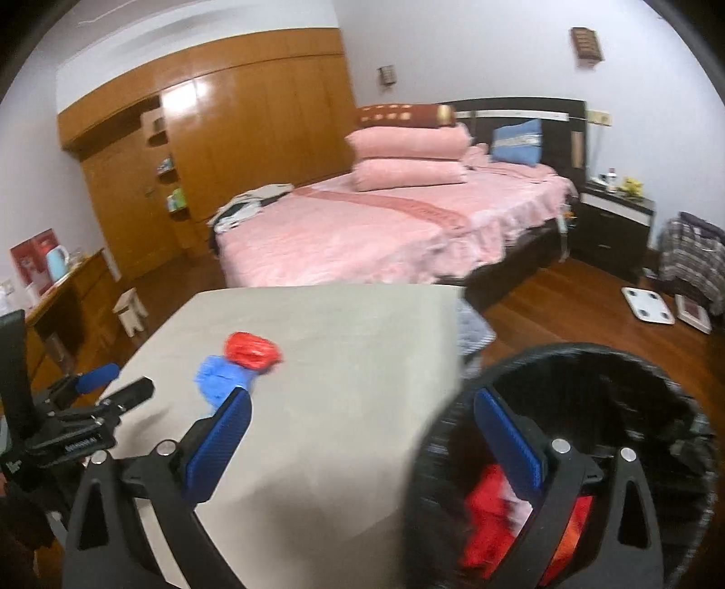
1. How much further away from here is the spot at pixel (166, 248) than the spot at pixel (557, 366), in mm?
2617 mm
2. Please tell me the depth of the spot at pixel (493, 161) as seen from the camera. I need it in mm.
1585 mm
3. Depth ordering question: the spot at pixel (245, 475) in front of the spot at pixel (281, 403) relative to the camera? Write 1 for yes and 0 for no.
1
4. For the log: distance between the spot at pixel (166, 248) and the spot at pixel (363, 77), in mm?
3294 mm
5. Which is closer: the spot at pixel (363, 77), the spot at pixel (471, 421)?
The spot at pixel (471, 421)
